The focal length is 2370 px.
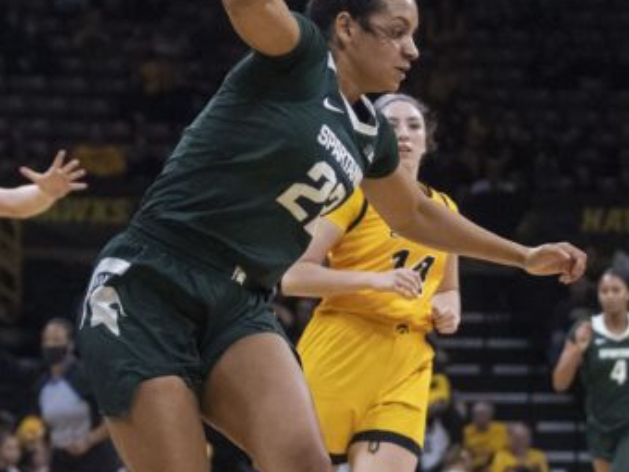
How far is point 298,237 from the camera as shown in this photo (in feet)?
18.8

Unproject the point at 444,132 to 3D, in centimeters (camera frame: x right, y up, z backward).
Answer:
(143, 113, -2608)

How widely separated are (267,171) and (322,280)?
6.56 feet

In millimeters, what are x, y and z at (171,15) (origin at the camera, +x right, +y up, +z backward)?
(-1686, 2590, -28184)

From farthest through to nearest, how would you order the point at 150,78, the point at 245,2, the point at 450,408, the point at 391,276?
the point at 150,78 > the point at 450,408 > the point at 391,276 > the point at 245,2

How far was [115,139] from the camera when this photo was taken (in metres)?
25.3

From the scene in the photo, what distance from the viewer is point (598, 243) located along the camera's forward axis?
23.9 metres

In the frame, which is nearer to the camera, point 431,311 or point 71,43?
point 431,311

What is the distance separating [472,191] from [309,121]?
18.6 m

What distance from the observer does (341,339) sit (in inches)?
311

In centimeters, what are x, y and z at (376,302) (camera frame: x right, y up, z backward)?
(20, -22, -784)

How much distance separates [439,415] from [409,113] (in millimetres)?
12559

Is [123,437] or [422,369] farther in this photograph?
[422,369]

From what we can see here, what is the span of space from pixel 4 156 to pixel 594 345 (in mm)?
10655

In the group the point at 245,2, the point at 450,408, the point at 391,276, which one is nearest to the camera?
the point at 245,2

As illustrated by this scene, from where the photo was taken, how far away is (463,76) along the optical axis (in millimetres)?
27271

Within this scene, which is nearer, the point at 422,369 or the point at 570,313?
the point at 422,369

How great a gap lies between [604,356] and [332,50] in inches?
361

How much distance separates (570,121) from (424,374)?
1905cm

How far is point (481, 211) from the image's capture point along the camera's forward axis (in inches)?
926

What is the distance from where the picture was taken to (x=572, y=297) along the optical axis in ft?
76.4

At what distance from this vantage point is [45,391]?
14.5 m

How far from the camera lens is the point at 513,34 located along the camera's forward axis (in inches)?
1112
